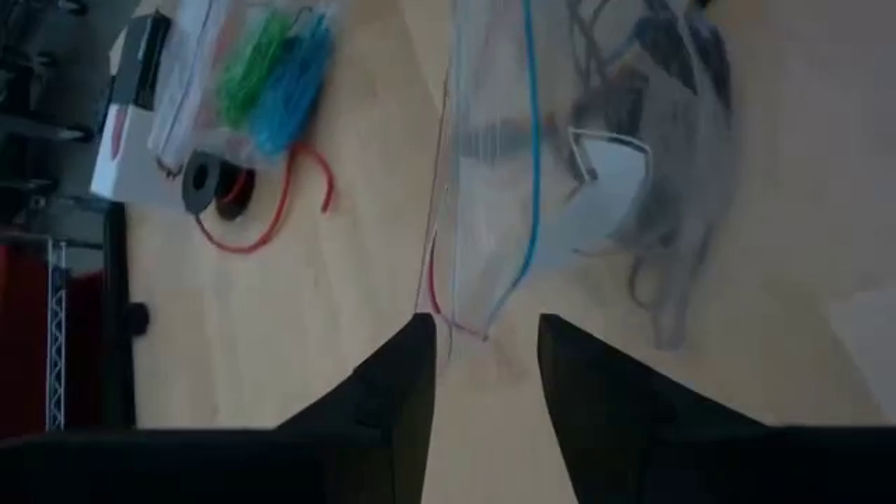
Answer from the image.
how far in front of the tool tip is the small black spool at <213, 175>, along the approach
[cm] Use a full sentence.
The gripper's remaining advance to be level with the small black spool at <213, 175> is 30.0 centimeters.
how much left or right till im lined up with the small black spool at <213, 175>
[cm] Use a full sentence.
For the fingers to line up with the small black spool at <213, 175>, the hand should shift 22.1 centimeters to the left.
